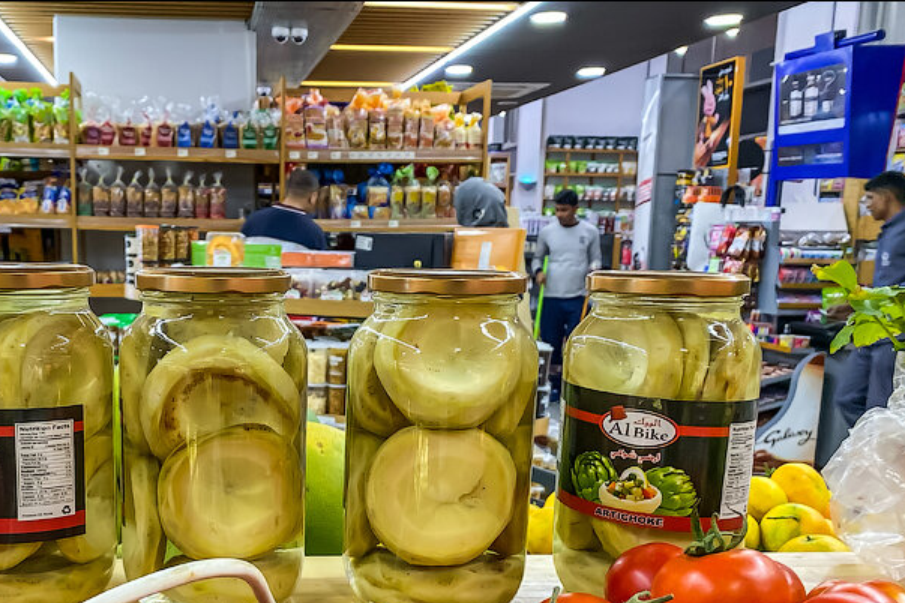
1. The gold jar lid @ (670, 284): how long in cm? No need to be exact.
9
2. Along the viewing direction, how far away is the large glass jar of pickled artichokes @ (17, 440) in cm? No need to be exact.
68
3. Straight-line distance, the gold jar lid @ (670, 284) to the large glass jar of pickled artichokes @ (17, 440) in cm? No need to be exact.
37
